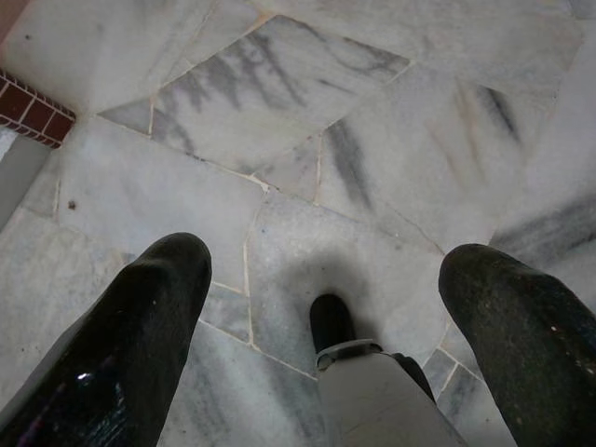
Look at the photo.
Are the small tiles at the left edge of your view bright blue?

No, the small tiles at the left edge are dark reddish-brown.

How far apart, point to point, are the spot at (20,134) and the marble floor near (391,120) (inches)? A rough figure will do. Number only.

25

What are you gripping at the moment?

Nothing is held between my gripper's fingers.

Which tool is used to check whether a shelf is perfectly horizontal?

A spirit level

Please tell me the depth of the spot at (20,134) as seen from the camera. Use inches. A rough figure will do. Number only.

25

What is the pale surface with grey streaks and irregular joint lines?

A marble floor

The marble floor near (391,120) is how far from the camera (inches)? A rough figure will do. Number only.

27

